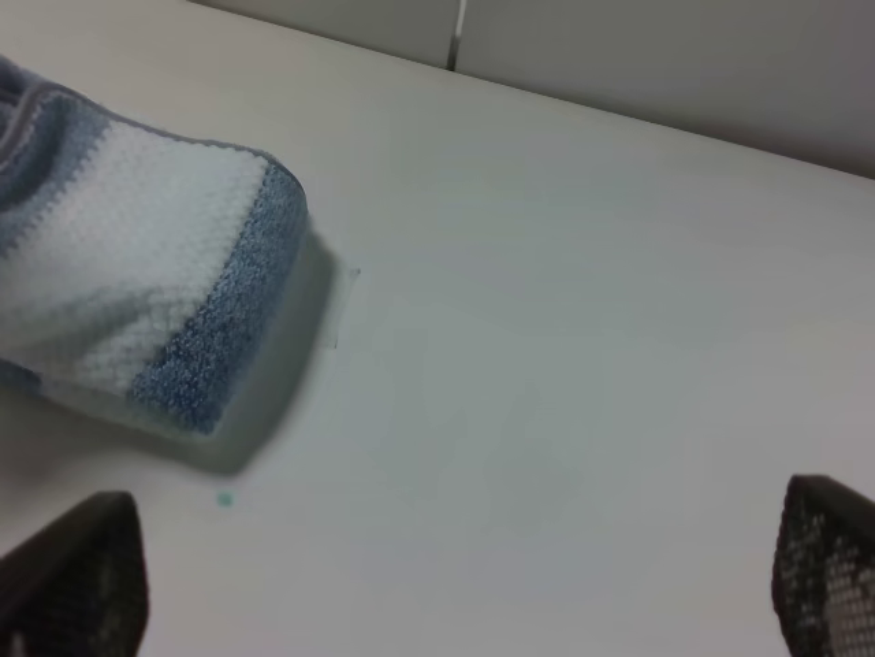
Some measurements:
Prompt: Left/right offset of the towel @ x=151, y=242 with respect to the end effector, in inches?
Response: 5.4in to the left to line up with the towel @ x=151, y=242.

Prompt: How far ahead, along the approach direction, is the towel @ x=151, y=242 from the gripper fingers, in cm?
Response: Around 30.4cm forward.

